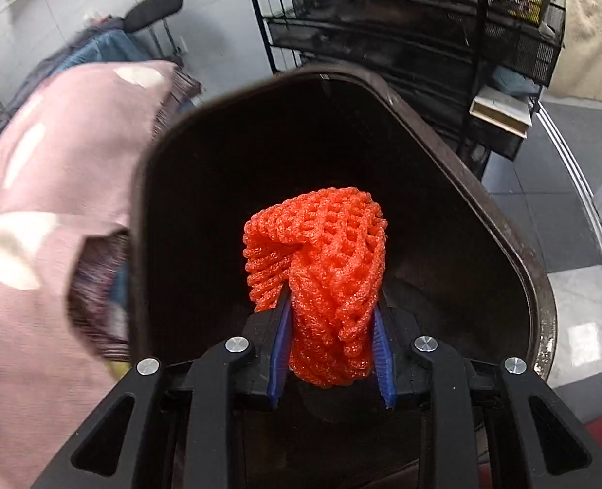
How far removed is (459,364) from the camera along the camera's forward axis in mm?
66

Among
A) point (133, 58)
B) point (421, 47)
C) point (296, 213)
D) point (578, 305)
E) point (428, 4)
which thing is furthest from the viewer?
point (133, 58)

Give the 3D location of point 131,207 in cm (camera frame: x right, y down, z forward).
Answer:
(-12.4, -2.3, 19.1)

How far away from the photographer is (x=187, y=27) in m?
0.98

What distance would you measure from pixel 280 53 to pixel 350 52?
223 millimetres

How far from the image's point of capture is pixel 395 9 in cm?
35.1

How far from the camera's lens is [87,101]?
0.22 m

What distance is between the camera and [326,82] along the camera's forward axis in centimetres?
23.5

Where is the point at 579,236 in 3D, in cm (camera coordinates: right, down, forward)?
(89.2, 0.4, 65.5)

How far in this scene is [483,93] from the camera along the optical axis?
344mm

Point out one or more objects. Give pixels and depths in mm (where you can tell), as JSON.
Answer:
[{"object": "dark brown bin", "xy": [497, 211], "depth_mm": 130}, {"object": "orange foam net sleeve", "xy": [321, 270]}]

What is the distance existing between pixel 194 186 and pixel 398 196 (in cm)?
18.8

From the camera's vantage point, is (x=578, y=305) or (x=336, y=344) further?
(x=578, y=305)

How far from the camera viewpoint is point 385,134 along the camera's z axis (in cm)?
21.2

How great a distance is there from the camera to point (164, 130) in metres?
0.23

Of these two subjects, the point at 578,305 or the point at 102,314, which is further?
the point at 578,305

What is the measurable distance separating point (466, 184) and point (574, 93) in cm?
158.5

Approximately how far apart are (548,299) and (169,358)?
20.0cm
